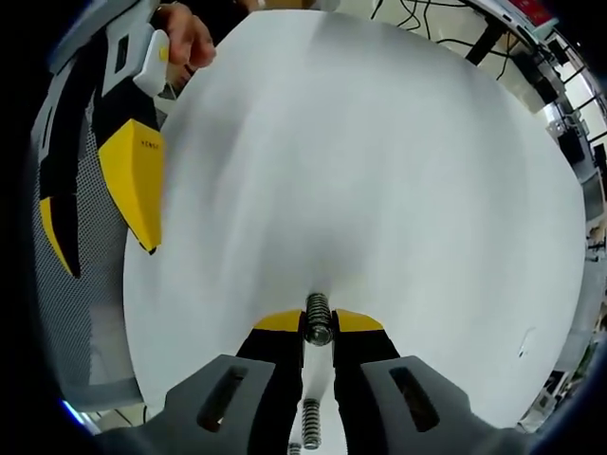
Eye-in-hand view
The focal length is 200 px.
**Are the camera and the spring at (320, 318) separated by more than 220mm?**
Nope.

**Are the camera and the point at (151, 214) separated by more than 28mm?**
Yep.

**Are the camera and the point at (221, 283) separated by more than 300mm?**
Nope.

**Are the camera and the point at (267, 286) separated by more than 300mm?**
Nope.

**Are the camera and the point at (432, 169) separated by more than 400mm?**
Nope.

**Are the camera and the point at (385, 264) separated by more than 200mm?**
Nope.

